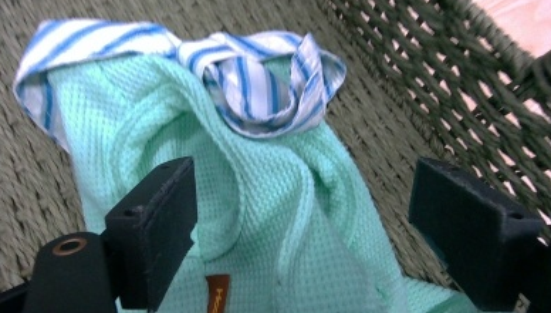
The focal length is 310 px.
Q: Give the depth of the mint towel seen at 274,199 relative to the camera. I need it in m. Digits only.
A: 0.119
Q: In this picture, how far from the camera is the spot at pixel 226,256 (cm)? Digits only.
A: 13.3
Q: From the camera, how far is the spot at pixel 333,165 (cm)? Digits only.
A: 14.3
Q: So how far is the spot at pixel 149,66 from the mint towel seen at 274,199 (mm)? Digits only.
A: 76
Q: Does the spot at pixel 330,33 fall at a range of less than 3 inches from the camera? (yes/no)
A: No
